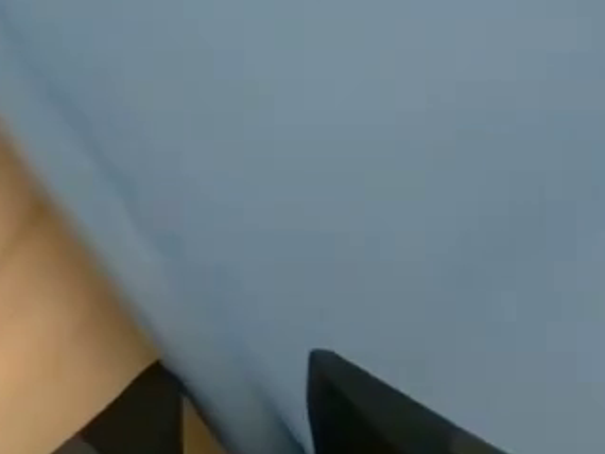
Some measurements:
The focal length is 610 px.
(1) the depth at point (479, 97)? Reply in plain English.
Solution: The depth of point (479, 97) is 5.9 inches.
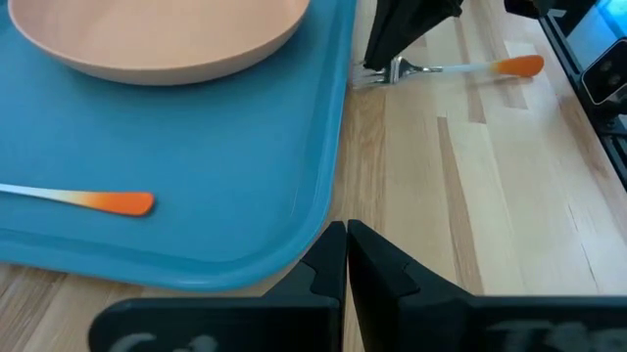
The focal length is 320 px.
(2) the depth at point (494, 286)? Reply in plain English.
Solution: The depth of point (494, 286) is 7.8 inches.
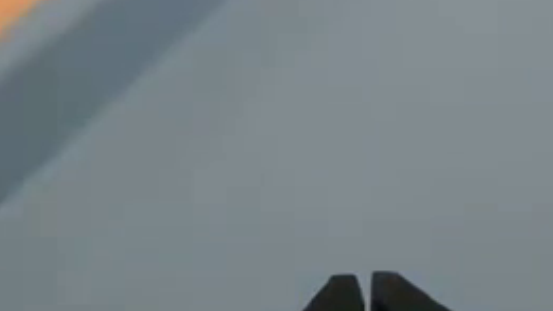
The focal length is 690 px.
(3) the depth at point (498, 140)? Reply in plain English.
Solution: The depth of point (498, 140) is 6.5 inches.
